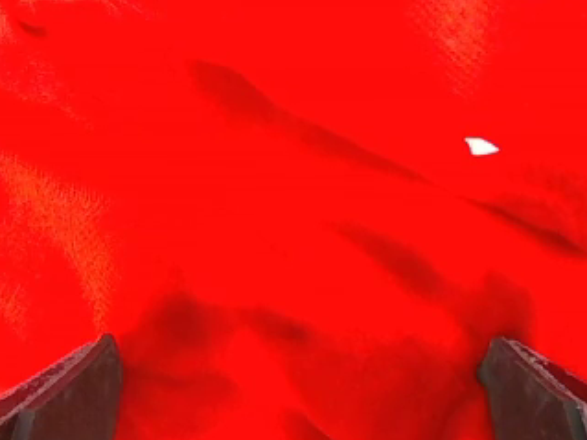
How much distance lies between the spot at (354, 67) and the spot at (184, 310), point to point in cm? No need to be exact.
6 centimetres.

What's the distance to the spot at (203, 424) from the camera position in cm? No need to be exact.
15 centimetres.

Range to the spot at (354, 67) in cm? No need to be exact.
13 centimetres.

